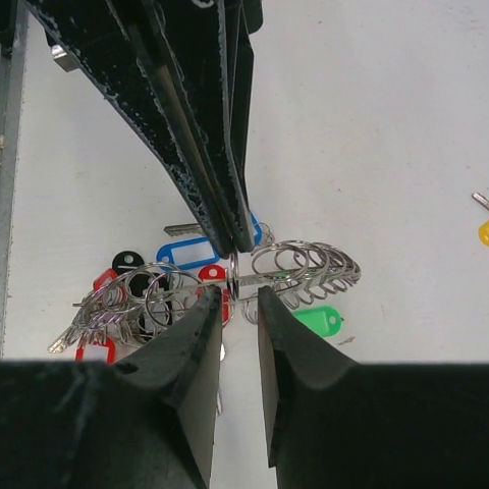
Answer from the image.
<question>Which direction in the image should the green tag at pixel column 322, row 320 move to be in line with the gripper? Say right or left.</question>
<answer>left</answer>
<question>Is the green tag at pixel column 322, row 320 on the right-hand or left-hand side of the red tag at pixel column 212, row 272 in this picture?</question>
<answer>right</answer>
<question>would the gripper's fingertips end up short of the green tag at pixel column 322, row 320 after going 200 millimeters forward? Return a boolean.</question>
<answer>false</answer>
